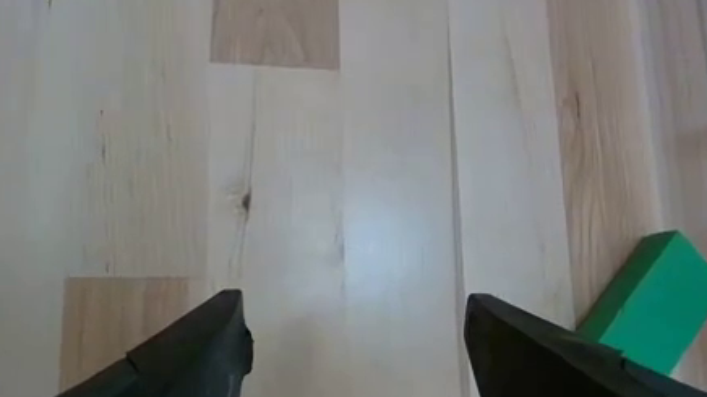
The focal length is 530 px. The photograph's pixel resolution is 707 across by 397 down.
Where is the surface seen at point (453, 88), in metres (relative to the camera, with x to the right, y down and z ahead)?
(0.037, -0.041, 0.203)

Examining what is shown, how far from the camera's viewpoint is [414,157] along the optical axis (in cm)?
19.3

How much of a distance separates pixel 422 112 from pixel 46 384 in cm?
15.4

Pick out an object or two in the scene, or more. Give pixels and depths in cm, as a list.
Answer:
- green block [654, 302]: 19.1 cm

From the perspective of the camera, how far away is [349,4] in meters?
0.199

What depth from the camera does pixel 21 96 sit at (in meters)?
0.161

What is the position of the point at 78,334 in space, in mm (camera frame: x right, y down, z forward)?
(-84, 41, 152)

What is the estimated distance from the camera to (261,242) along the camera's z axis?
17.2cm

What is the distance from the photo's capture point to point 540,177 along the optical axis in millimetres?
206

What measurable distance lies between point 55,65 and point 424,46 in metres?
0.130

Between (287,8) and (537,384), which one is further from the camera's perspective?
(287,8)

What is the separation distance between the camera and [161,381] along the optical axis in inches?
2.52

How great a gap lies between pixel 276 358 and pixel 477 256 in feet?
0.262

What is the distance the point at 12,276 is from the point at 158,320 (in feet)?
0.149

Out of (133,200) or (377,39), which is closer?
(133,200)

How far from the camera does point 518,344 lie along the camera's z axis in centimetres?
8.7

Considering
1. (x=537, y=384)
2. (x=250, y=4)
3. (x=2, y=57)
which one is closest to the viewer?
(x=537, y=384)

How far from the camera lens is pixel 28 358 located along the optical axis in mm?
147
